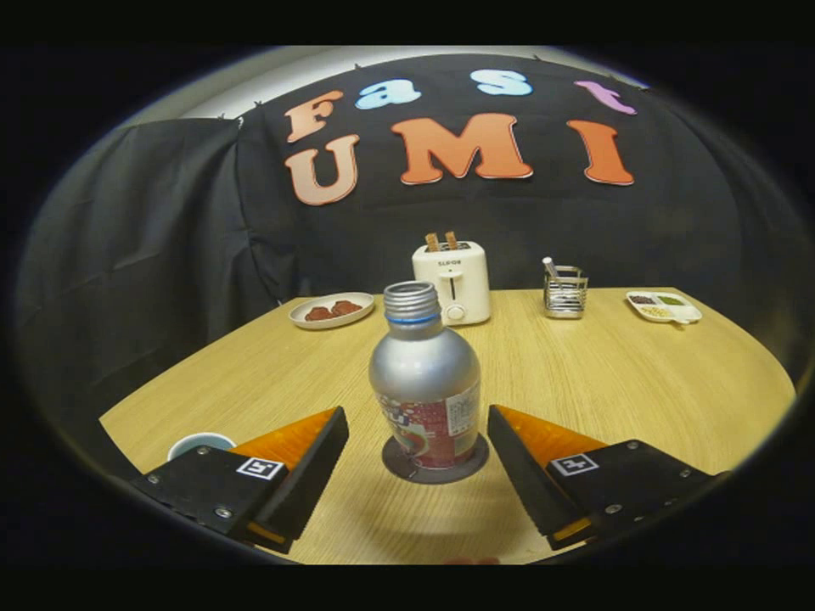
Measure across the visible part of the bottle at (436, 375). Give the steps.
Real size: about 6.8 cm
Edge pixels: (370, 375), (480, 375)
Size in pixels = 480 - 370 = 110 px
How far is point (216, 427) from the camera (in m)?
0.243
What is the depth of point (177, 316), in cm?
68.9
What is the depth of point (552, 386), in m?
0.320
